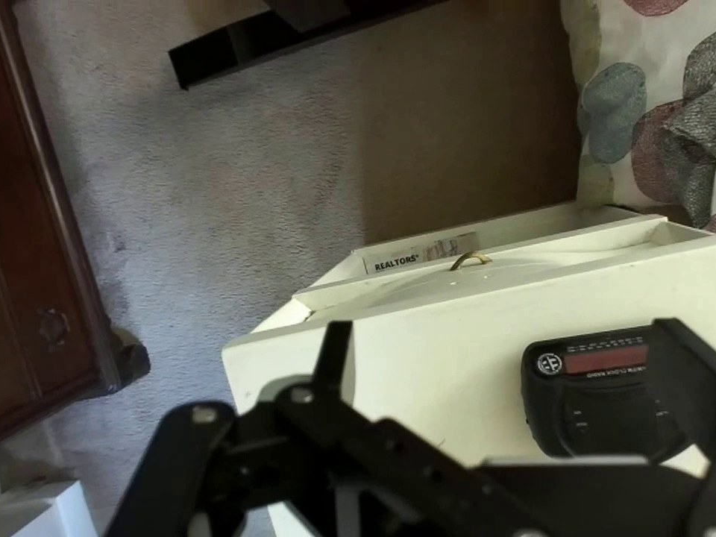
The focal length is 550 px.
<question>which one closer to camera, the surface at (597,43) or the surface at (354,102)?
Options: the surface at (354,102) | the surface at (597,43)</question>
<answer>the surface at (597,43)</answer>
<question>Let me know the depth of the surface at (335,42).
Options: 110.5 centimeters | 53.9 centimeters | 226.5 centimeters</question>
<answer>110.5 centimeters</answer>
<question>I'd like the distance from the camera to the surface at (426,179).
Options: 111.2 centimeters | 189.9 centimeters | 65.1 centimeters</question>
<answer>111.2 centimeters</answer>
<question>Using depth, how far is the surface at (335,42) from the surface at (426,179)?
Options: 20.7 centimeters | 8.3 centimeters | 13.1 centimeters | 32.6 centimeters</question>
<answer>32.6 centimeters</answer>
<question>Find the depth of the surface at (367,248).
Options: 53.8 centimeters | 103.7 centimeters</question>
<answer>103.7 centimeters</answer>
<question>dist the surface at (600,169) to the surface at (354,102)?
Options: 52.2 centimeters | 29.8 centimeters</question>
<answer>52.2 centimeters</answer>
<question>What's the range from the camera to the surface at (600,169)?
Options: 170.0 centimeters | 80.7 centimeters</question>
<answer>80.7 centimeters</answer>
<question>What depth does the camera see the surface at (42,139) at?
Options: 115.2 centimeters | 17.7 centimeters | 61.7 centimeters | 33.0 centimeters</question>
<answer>115.2 centimeters</answer>
